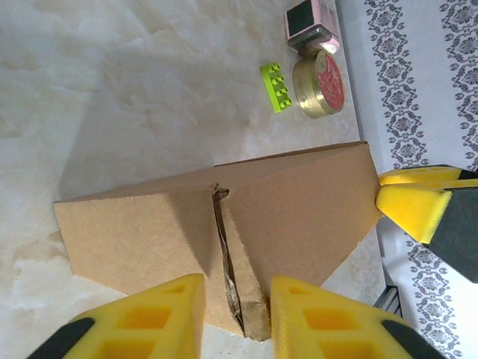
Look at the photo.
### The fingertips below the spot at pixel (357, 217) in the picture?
yes

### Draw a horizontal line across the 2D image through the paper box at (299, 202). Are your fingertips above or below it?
below

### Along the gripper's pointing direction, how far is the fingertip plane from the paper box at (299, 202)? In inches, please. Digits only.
1.5

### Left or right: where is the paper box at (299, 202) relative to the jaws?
right

